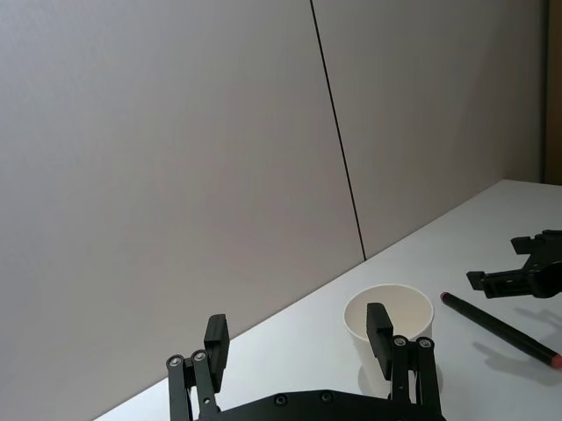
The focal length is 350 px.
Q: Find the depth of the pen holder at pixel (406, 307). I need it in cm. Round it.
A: 35
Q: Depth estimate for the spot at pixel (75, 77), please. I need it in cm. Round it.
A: 38
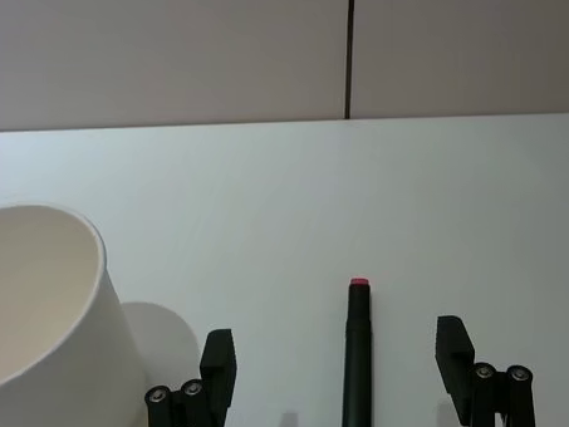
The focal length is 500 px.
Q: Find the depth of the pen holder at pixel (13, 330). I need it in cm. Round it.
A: 26
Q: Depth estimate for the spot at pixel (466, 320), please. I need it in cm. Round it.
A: 34
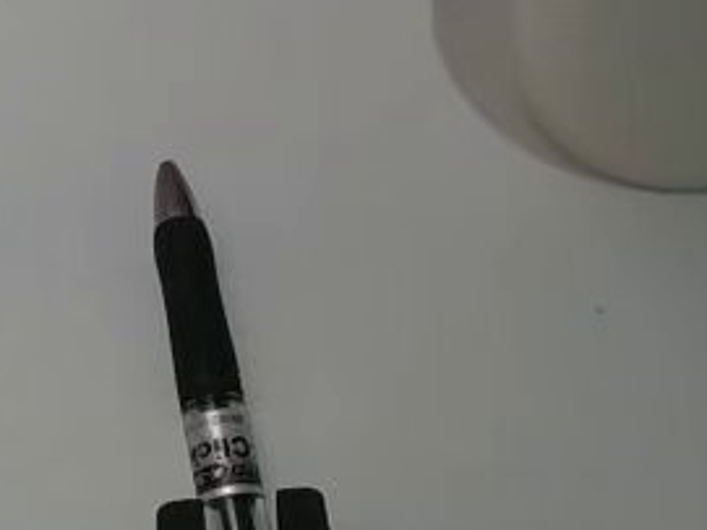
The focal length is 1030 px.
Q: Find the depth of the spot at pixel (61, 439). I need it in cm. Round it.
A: 20
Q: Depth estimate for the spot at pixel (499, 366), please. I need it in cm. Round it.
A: 21
